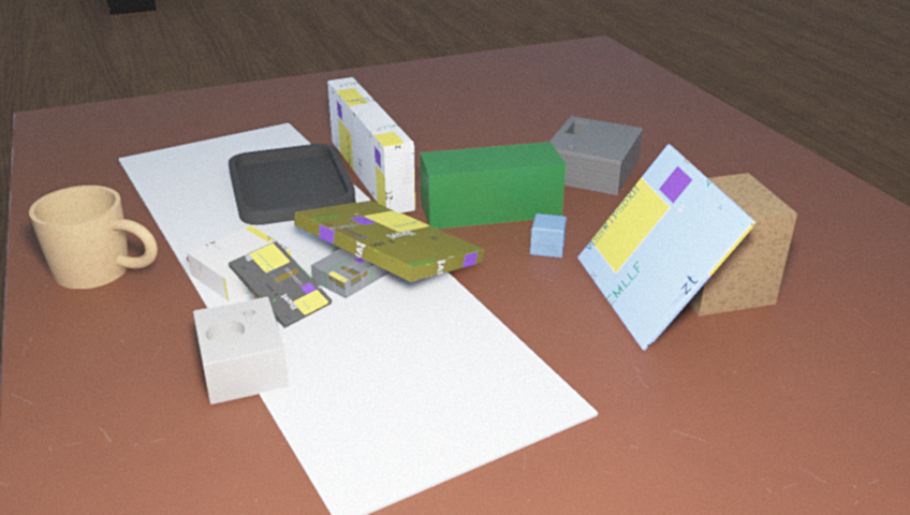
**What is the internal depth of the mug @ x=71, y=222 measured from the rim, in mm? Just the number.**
65

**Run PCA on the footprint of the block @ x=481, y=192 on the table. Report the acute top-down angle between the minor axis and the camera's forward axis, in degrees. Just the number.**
12

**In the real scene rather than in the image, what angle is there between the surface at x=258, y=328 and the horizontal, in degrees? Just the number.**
0

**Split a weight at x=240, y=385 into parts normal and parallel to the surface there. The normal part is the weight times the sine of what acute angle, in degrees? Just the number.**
0

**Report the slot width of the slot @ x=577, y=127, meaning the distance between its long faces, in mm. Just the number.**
17

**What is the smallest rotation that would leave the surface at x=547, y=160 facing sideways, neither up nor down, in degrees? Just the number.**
88

